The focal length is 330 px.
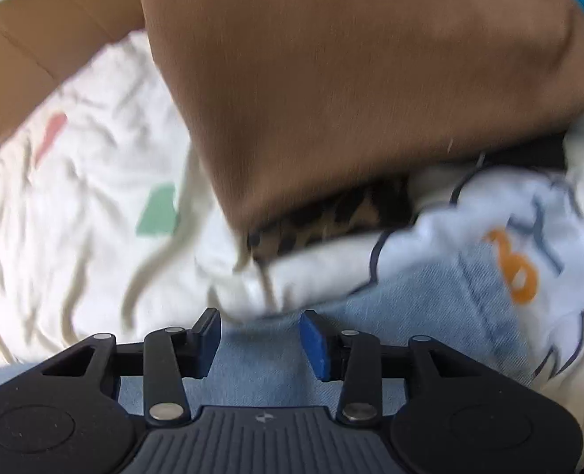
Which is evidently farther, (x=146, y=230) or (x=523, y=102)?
(x=146, y=230)

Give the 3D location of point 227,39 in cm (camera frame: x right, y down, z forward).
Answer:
(-2.7, -8.8, 12.5)

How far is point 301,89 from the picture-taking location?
0.132 m

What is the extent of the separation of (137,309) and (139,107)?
187 mm

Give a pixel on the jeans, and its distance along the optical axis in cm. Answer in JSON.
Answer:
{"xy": [423, 292], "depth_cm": 14.8}

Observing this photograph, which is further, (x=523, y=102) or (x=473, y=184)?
(x=473, y=184)

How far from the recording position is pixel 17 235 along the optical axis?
0.254 metres

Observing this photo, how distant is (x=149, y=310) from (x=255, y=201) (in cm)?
9.7

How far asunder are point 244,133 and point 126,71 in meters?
0.250

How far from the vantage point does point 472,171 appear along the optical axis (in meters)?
0.160

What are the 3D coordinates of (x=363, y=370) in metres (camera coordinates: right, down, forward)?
(0.018, 0.032, 0.074)

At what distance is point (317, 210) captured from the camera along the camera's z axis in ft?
0.523

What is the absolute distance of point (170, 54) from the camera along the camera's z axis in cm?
12.6

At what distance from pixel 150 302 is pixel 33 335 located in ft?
0.451

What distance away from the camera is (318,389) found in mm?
147

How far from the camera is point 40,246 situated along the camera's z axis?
23.6 centimetres

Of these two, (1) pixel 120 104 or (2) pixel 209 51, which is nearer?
(2) pixel 209 51

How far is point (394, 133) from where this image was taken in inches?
5.30

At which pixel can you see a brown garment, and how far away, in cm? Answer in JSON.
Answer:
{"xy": [358, 71], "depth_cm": 12.9}
